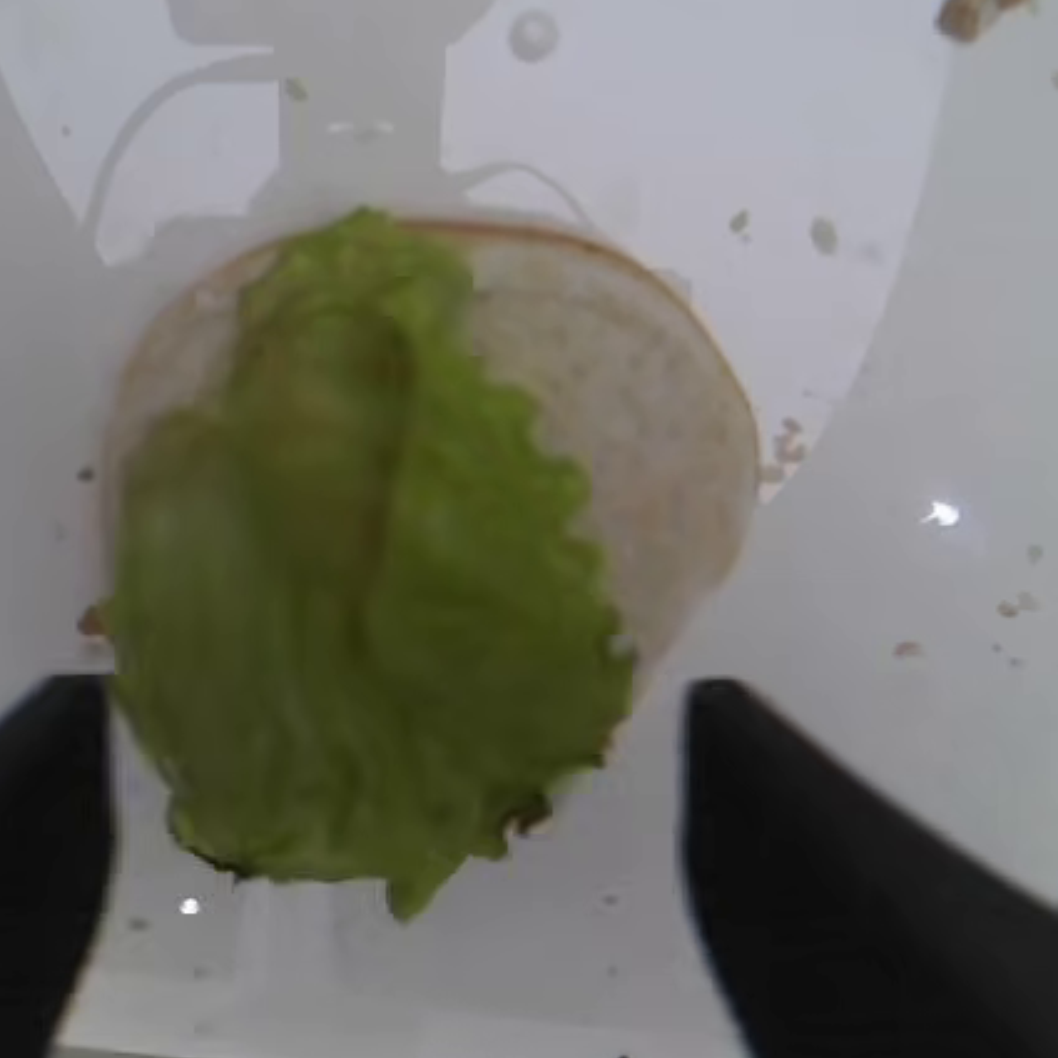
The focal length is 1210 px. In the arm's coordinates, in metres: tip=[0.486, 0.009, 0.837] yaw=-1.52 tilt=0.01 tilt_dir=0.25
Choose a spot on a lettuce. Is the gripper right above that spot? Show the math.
Lettuce: pixel (357, 601)
Spot straight below the gripper: (398, 708)
Gap right in the picture ≈ -0.004 m
Gap up in the picture ≈ 0.012 m
Picture right, in the arm's axes = (cos(yaw), sin(yaw)) = (cos(-1.52), sin(-1.52)) = (0.051, -0.999)
Picture up, in the arm's axes = (-sin(yaw), cos(yaw)) = (0.999, 0.051)
Move = gap right * picture right + gap up * picture up = -0.004 * (0.051, -0.999) + 0.012 * (0.999, 0.051) = (0.012, 0.005) m
Goal = tip + move = (0.486, 0.009) + (0.012, 0.005) = (0.498, 0.014) m
Length of the move = sqrt(0.012^2 + 0.005^2) = 0.013 m
Lined up (within 0.02 m)? 0.013 < 0.02, so yes
